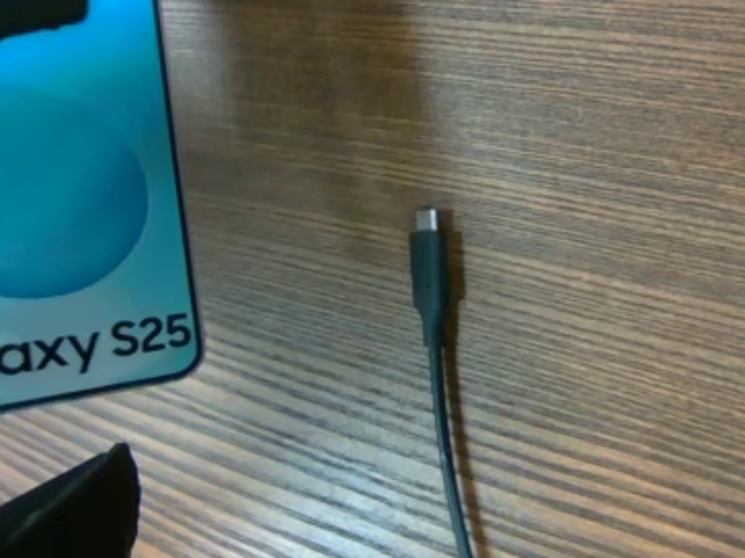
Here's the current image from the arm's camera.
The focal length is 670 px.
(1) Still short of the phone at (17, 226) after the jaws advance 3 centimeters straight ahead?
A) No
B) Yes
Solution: B)
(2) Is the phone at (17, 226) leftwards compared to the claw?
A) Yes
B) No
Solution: A)
